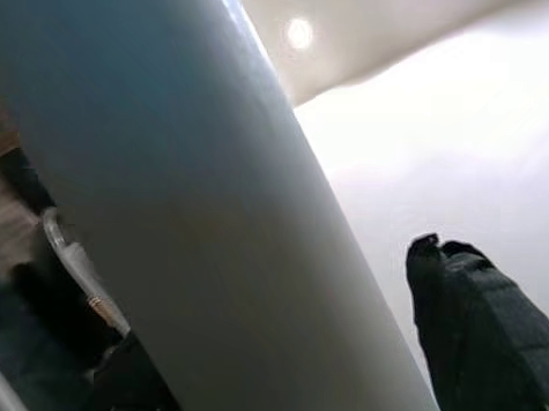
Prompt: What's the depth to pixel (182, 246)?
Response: 5.7 centimetres or so.

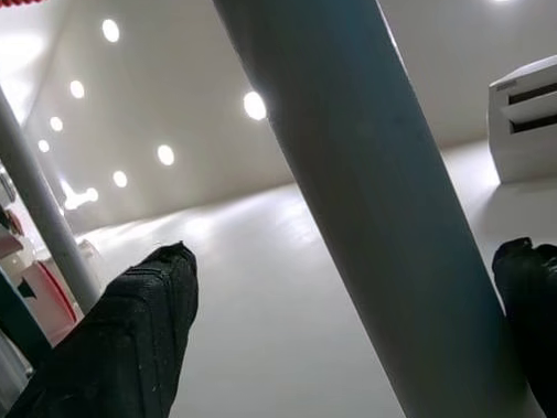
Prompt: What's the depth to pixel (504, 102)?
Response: 89.0 centimetres or so.

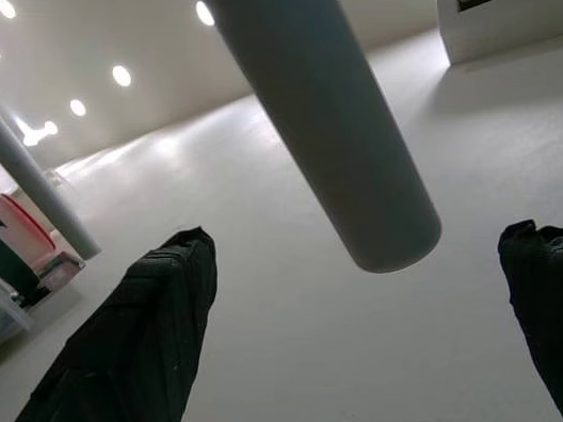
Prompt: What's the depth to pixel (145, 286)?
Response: 7.7 centimetres or so.

